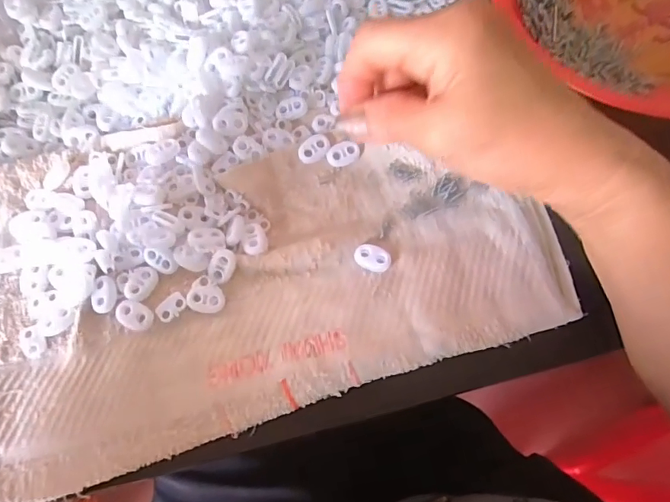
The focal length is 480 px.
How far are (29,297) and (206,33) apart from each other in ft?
0.691

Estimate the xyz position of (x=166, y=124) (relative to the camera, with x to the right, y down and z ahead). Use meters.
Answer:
(-0.111, -0.083, 0.314)

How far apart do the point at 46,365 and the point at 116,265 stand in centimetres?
6.8

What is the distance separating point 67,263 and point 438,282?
0.225 metres

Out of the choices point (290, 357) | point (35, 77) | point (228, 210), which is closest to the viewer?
point (290, 357)

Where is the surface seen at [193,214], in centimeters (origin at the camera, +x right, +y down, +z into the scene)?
(-8.8, -2.2, 29.7)

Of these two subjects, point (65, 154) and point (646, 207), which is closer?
point (646, 207)

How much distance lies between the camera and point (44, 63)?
1.140 ft

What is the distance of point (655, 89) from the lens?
0.334m

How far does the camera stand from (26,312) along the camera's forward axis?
286 millimetres

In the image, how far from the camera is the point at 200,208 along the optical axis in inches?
11.81

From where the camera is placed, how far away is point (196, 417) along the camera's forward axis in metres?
0.260

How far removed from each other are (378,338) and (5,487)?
0.701 ft

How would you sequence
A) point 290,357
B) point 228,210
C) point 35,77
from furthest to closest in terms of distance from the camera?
point 35,77
point 228,210
point 290,357

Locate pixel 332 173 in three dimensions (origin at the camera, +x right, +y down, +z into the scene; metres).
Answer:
(-0.002, -0.052, 0.317)

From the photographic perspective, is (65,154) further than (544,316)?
Yes

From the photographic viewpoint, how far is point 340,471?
0.435 metres

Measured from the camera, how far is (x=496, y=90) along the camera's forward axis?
0.194m

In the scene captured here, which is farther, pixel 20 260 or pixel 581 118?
pixel 20 260

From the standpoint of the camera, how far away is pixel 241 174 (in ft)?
0.992

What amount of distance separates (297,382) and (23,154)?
24.3 centimetres

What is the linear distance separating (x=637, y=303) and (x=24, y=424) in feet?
1.080

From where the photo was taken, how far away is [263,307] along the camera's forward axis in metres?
0.285
